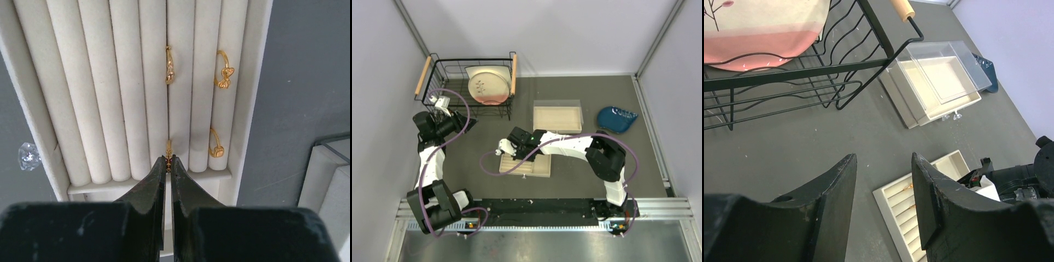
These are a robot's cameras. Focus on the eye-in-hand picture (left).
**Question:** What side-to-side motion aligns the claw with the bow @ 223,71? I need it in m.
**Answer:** 0.03 to the right

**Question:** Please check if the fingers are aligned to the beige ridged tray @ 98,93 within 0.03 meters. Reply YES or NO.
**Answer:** NO

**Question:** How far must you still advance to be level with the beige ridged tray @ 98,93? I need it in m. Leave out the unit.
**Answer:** 0.02

